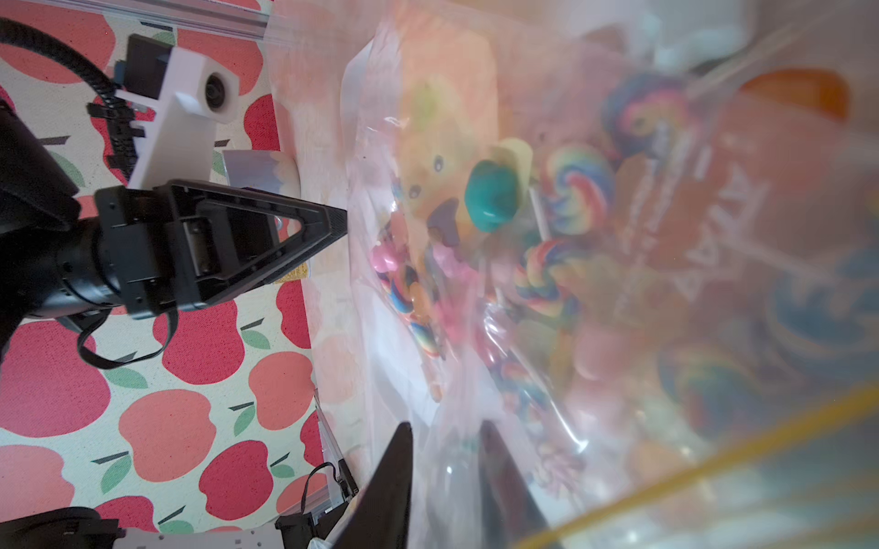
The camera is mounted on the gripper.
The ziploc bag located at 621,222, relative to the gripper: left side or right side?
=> right
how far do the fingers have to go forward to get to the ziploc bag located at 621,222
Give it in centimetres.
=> 2.3 cm
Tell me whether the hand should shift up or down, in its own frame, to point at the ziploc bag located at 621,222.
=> up
